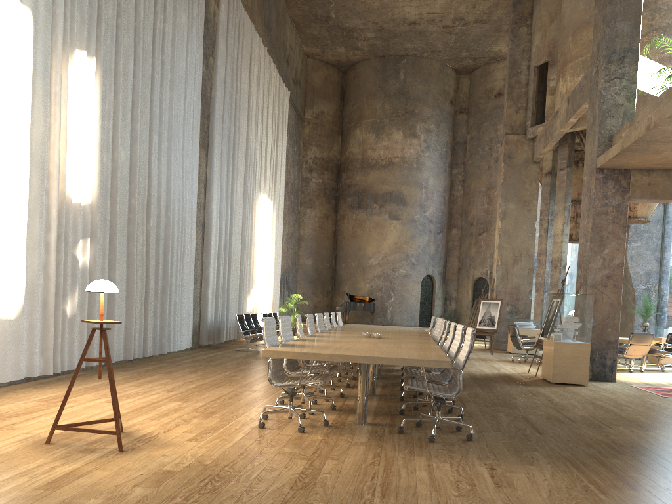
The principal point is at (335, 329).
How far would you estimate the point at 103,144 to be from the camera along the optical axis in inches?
335

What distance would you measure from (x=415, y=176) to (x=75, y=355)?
740 inches

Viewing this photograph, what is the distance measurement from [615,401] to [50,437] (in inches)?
283

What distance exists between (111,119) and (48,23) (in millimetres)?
1664

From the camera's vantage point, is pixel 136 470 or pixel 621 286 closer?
pixel 136 470

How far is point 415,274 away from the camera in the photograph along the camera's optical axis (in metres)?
24.4

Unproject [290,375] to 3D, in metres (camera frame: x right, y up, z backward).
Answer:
(-0.49, -0.48, -6.13)

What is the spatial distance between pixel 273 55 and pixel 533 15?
26.6 feet

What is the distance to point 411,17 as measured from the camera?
815 inches

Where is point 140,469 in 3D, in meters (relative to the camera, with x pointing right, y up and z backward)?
(-1.32, -0.94, -3.90)

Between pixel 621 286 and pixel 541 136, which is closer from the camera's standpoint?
pixel 621 286

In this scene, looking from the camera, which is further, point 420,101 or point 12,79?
point 420,101

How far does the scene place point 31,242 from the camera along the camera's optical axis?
23.0 feet

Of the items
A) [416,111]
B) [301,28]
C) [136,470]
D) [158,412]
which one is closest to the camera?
[136,470]

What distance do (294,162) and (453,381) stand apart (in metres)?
19.3

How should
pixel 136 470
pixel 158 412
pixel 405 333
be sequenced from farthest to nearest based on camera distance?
pixel 405 333
pixel 158 412
pixel 136 470

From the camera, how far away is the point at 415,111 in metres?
24.0

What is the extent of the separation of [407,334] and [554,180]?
11.8m

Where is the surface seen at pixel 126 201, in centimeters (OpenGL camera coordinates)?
(-336, 206, -926)

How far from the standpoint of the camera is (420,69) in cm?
2393

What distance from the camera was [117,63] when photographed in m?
8.77

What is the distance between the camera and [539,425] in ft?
20.1

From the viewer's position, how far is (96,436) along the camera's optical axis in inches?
187
